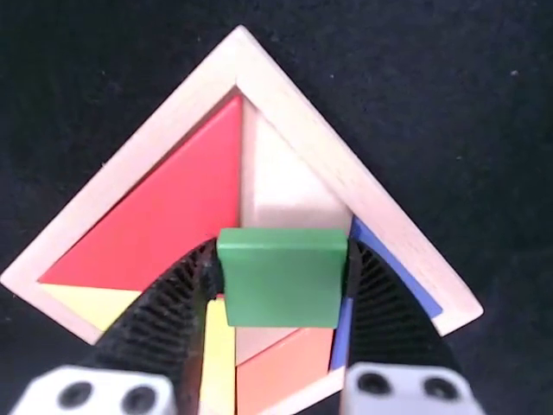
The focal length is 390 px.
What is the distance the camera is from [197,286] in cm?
10.5

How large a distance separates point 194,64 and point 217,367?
0.381ft

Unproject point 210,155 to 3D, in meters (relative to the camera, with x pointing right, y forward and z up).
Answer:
(-0.019, 0.122, 0.015)

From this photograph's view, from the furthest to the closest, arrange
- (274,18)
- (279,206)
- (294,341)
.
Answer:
1. (294,341)
2. (279,206)
3. (274,18)

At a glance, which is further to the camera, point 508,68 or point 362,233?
point 362,233

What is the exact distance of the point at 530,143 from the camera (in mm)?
119

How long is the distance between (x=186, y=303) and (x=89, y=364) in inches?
0.97

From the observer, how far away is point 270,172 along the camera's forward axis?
126 millimetres

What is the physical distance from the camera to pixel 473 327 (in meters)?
0.154

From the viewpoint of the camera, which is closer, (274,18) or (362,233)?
(274,18)

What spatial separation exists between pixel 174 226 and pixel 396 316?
0.254 ft

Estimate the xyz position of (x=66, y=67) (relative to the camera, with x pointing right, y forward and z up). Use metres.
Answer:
(-0.058, 0.113, 0.038)

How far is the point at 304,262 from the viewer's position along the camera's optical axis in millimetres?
119

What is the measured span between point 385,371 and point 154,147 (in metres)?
0.089

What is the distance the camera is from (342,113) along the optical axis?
11.6cm

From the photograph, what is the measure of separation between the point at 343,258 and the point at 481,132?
0.056 metres

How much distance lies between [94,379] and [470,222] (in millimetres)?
119

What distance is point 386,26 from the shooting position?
0.104 meters

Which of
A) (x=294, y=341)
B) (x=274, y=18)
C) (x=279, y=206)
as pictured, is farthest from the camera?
(x=294, y=341)

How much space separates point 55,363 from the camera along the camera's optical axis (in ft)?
0.555

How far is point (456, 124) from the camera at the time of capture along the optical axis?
0.117m

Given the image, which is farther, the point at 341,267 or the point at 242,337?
the point at 242,337

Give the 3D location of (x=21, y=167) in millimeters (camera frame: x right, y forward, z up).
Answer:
(-80, 126, 11)
